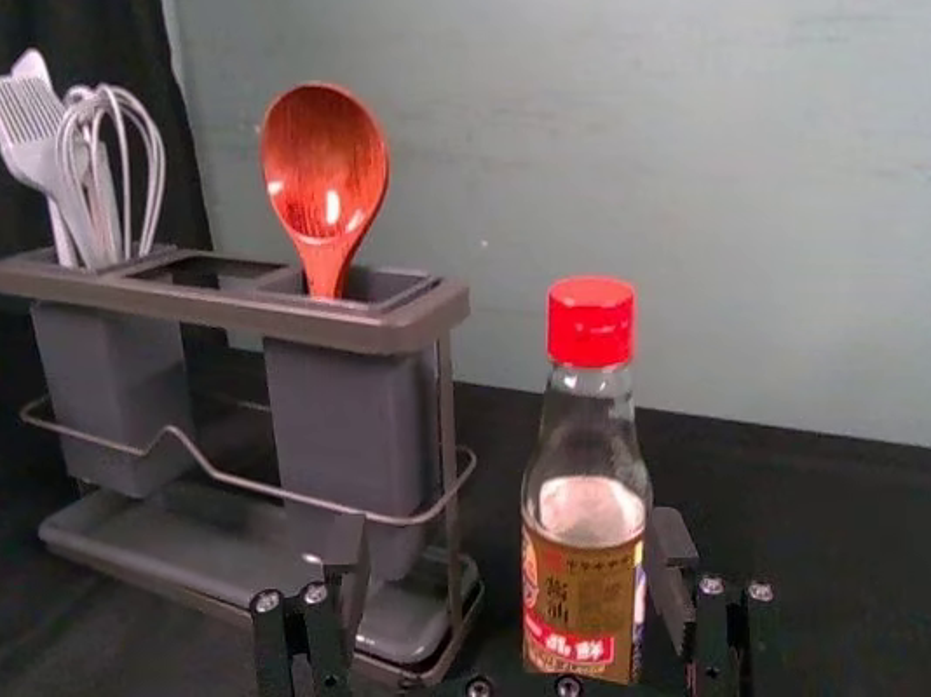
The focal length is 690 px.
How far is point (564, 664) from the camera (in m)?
0.251
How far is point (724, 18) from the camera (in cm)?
68.6
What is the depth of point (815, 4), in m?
0.654
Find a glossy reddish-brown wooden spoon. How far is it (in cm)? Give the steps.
Location: (326, 169)
Edges: (312, 82), (345, 280)
Span in pixels = √((345 − 312)² + (280 − 82)²) = 201 px
Actual span ≈ 8.4 cm
Distance from the camera = focal length × actual span / span in pixels = 690 × 8.4 / 201 = 28.8 cm
